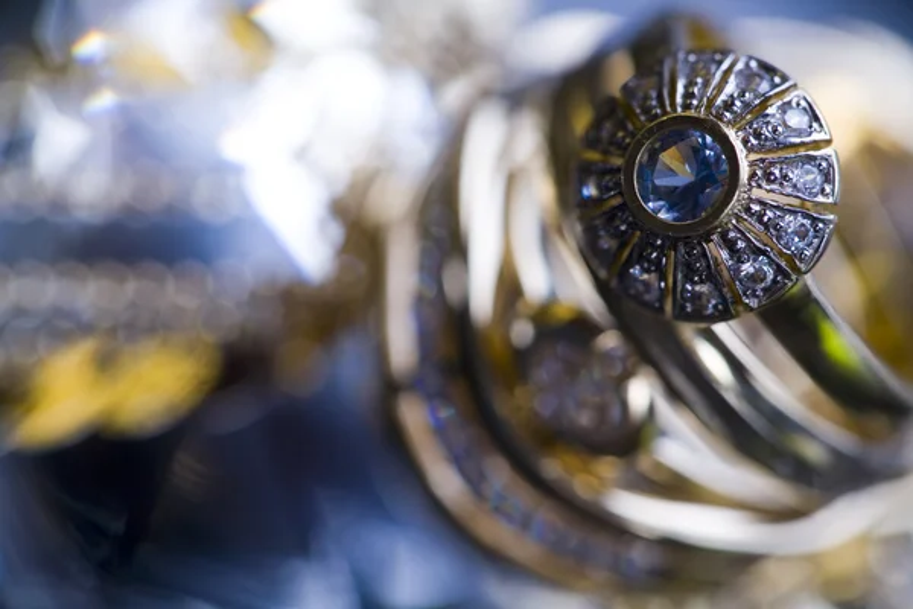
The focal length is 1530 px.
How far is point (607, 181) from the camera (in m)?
0.064
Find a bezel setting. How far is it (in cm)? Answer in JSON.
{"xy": [740, 218], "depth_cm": 6.2}
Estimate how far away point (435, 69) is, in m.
0.081
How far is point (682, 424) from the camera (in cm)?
7.3
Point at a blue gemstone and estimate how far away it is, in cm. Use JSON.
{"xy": [682, 175], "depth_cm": 6.2}
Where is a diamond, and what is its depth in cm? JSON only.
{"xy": [580, 393], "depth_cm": 7.4}
